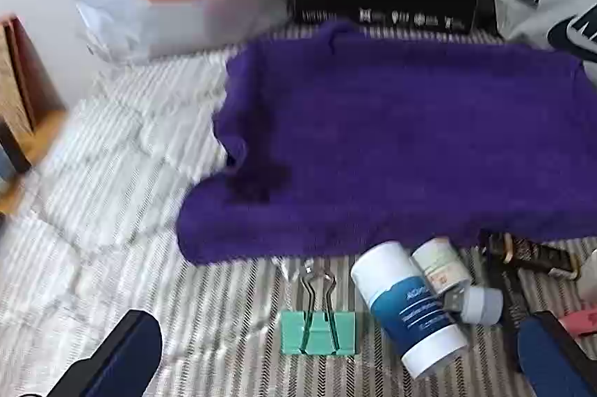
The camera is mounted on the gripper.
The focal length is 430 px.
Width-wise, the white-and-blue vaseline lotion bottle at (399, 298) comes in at 1.3 in.
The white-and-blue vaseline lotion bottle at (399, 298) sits 8.8 in from the camera.
